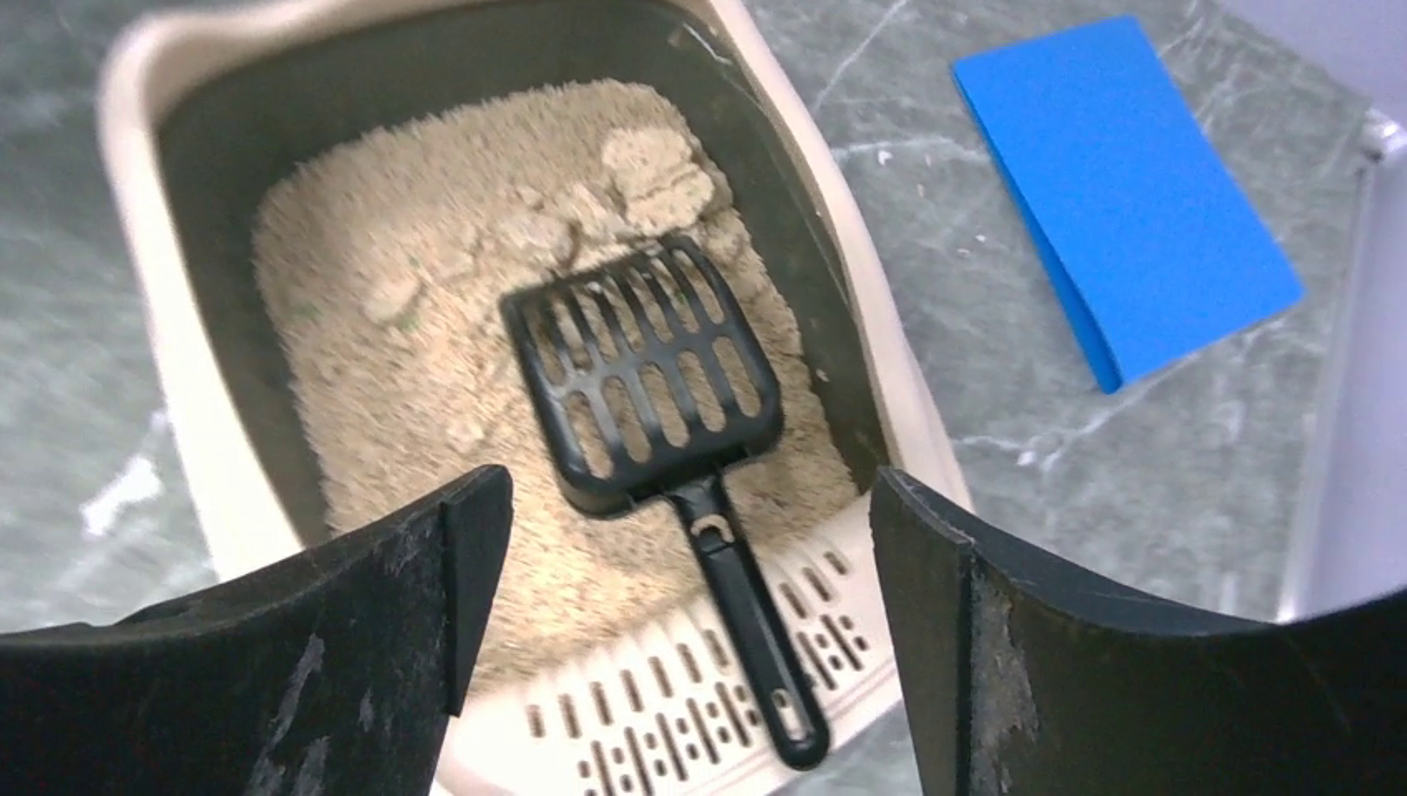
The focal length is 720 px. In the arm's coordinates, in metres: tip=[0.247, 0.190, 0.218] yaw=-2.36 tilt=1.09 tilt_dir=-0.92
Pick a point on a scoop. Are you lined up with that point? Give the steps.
Scoop: at (628, 327)
Spot straight below the gripper: (616, 512)
Error right in the image ≈ 0.003 m
Error up in the image ≈ 0.076 m
Image right, in the arm's axes = (cos(yaw), sin(yaw)) = (cos(-2.36), sin(-2.36)) = (-0.710, -0.704)
Image up, in the arm's axes = (-sin(yaw), cos(yaw)) = (0.704, -0.710)
Move = error right · image right + error up · image up = 0.003 · (-0.710, -0.704) + 0.076 · (0.704, -0.710) = (0.051, -0.056) m
Target = tip + move = (0.247, 0.190) + (0.051, -0.056) = (0.298, 0.134) m
Distance to move = √(0.051² + (-0.056)²) = 0.076 m
Lined up (within 0.02 m)? 0.076 ≥ 0.02, so no
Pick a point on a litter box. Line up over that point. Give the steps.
Litter box: at (241, 87)
Spot straight below the gripper: (616, 512)
Error right in the image ≈ -0.148 m
Error up in the image ≈ 0.155 m
Image right, in the arm's axes = (cos(yaw), sin(yaw)) = (cos(-2.36), sin(-2.36)) = (-0.710, -0.704)
Image up, in the arm's axes = (-sin(yaw), cos(yaw)) = (0.704, -0.710)
Move = error right · image right + error up · image up = -0.148 · (-0.710, -0.704) + 0.155 · (0.704, -0.710) = (0.214, -0.006) m
Target = tip + move = (0.247, 0.190) + (0.214, -0.006) = (0.461, 0.184) m
Distance to move = √(0.214² + (-0.006)²) = 0.214 m
Lined up already (within 0.02 m)? 0.214 ≥ 0.02, so no
